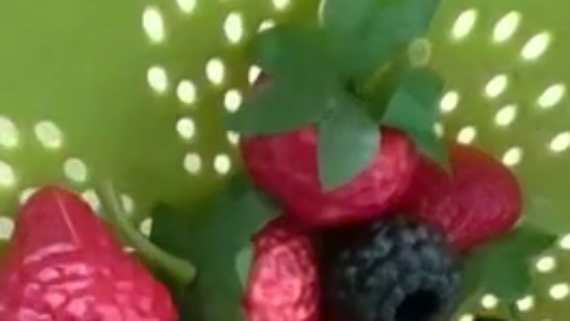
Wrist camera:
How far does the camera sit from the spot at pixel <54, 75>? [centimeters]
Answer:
It's 10.1 centimeters away.
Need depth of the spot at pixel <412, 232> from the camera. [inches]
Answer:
The depth is 4.5 inches.
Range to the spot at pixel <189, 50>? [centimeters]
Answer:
Estimated at 11.7 centimeters.
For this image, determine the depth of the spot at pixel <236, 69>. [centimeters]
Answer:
12.3 centimeters from the camera.
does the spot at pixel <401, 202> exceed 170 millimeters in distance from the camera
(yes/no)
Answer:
no
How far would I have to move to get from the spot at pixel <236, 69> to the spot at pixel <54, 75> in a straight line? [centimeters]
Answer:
approx 3.3 centimeters
